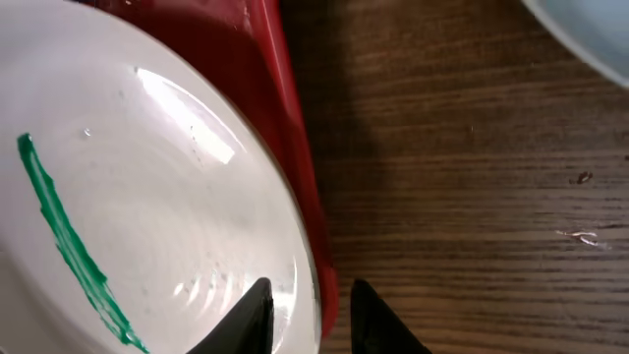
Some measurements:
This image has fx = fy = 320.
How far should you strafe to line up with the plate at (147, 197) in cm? left: 6.7 centimetres
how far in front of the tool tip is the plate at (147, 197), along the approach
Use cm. 4.1 centimetres
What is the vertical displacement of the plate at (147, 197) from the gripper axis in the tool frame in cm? up: 1.0 centimetres
